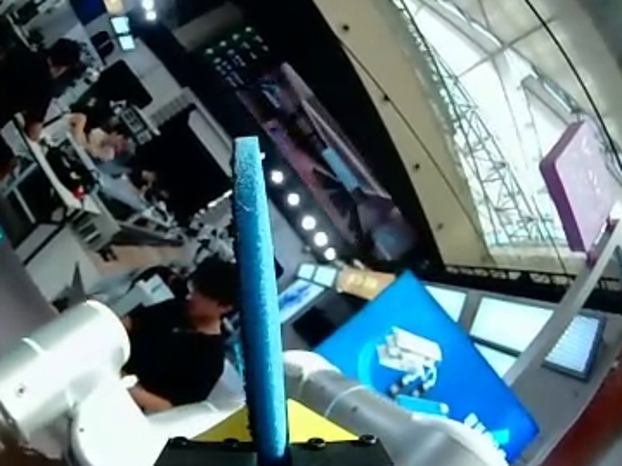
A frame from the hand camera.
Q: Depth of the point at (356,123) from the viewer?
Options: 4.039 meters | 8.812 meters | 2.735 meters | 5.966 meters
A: 5.966 meters
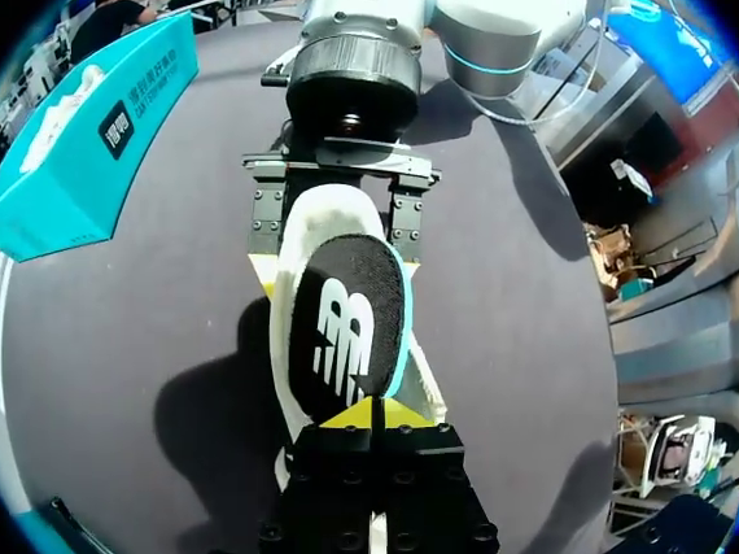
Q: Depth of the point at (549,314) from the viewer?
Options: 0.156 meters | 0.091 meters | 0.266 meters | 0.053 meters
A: 0.266 meters
